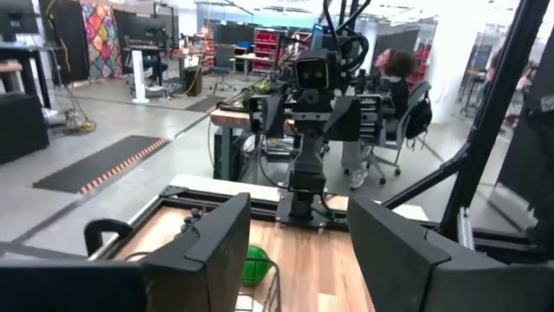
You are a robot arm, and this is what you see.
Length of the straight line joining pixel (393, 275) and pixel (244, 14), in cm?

Approx. 574.3cm.

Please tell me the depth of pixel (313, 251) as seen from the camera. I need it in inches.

Approx. 24.4in.

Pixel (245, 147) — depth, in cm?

Approx. 253.3cm.

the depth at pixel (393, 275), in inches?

Approx. 2.9in.

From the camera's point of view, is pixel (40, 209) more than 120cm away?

Yep.

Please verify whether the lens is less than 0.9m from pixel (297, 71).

Yep.

